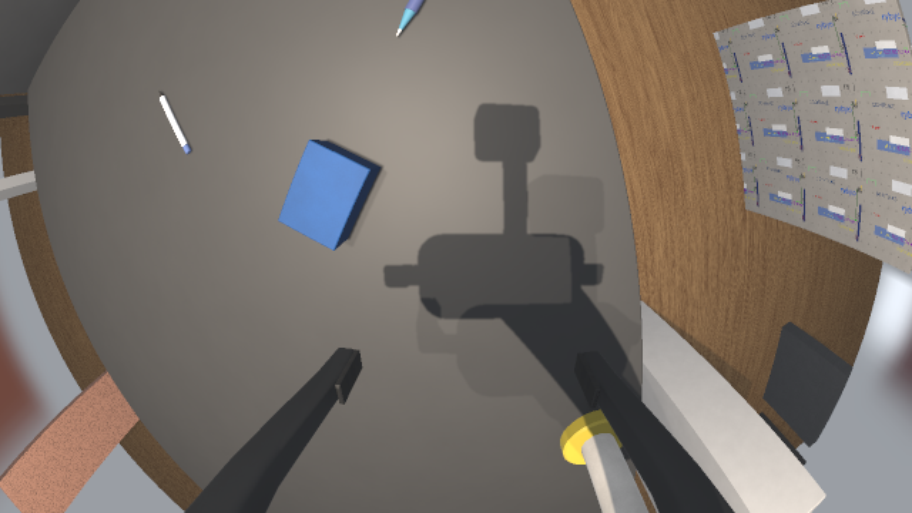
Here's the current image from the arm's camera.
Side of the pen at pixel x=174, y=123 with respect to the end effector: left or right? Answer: Left
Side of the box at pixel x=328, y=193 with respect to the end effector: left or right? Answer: Left
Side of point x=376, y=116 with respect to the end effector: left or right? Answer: Left
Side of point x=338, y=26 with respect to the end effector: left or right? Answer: Left
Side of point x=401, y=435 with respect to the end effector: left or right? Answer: Left
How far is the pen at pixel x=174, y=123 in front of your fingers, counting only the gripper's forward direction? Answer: 4.6in
